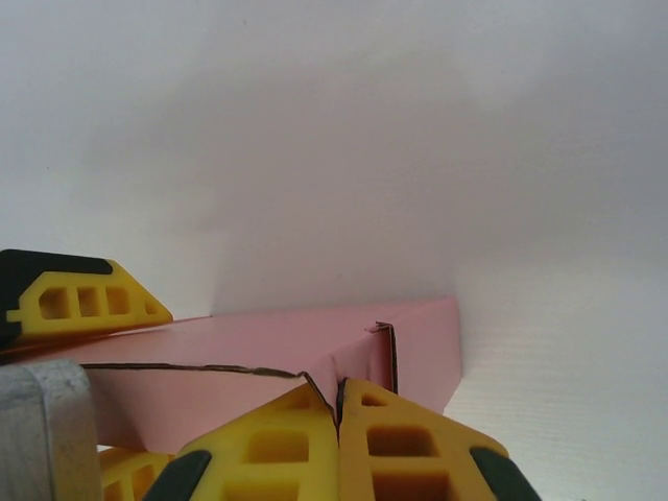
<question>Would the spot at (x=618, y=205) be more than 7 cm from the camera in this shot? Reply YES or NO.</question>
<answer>YES.</answer>
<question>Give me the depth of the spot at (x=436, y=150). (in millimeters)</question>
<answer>210 mm, roughly.</answer>
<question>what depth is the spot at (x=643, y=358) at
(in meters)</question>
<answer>0.164 m or so.</answer>
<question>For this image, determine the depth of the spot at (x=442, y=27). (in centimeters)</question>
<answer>Depth: 21.7 cm.</answer>
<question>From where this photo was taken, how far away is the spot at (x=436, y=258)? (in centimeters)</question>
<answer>It's about 20.3 cm away.</answer>
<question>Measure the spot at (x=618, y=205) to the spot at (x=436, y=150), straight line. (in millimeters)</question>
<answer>Best guess: 85 mm.</answer>
